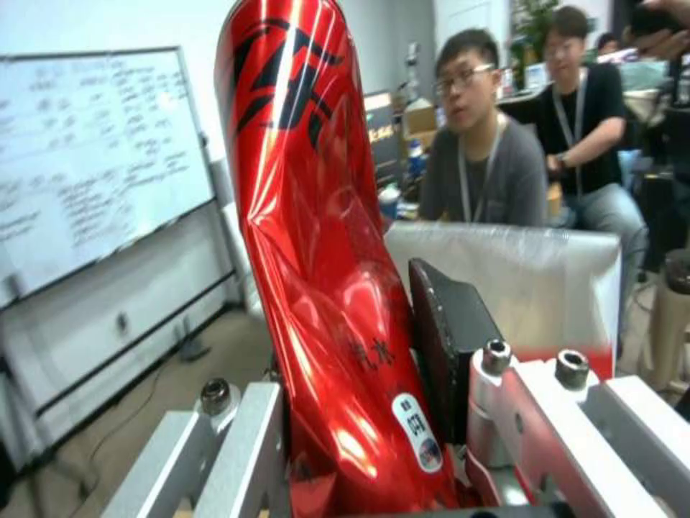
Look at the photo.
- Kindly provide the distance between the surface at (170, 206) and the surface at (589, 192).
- about 2.57m
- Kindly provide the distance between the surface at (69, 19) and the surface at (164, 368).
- about 1.80m
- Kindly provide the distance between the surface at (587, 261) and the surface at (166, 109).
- about 2.63m
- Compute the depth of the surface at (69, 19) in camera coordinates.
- about 1.97m
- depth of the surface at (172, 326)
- about 2.72m
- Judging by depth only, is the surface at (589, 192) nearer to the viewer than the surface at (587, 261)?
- no
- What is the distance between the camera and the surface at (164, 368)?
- about 2.67m
